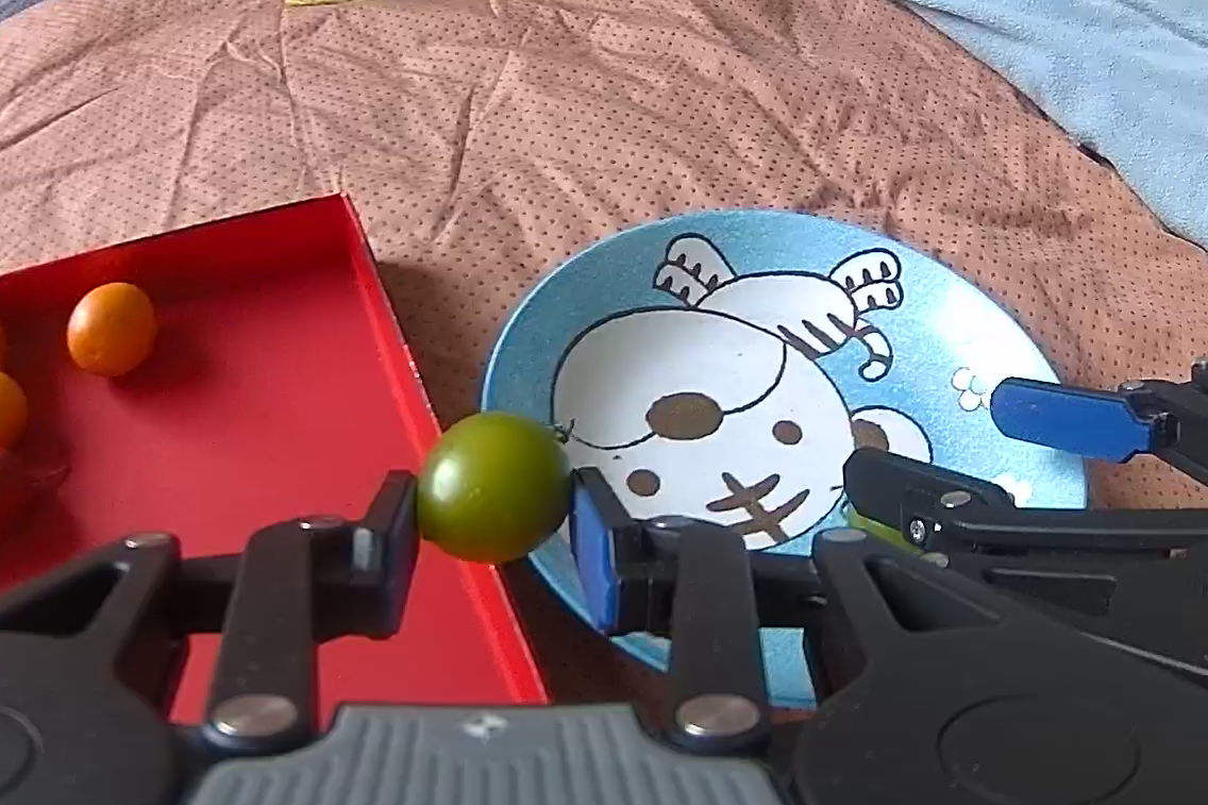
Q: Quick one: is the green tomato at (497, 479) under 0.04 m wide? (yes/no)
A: yes
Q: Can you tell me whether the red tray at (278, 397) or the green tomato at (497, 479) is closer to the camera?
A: the green tomato
